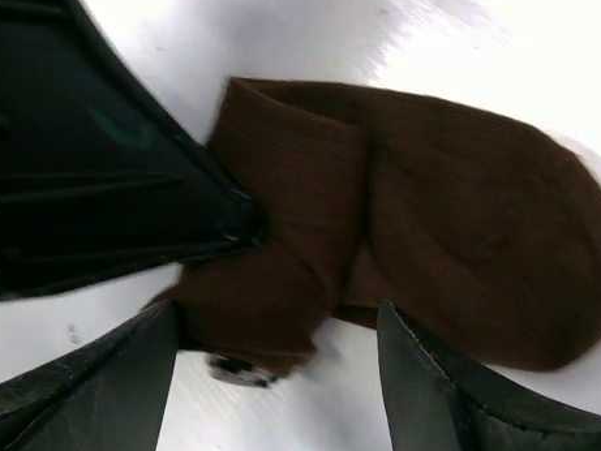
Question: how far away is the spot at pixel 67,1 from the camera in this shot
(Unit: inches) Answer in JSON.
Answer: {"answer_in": 4.2}

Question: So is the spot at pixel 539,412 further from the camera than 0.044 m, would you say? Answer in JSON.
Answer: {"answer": true}

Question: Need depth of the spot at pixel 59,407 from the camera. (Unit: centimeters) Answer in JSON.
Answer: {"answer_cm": 7.5}

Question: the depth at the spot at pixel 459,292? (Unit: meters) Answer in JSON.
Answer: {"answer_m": 0.149}

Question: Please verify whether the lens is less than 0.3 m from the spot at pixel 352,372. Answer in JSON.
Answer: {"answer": true}

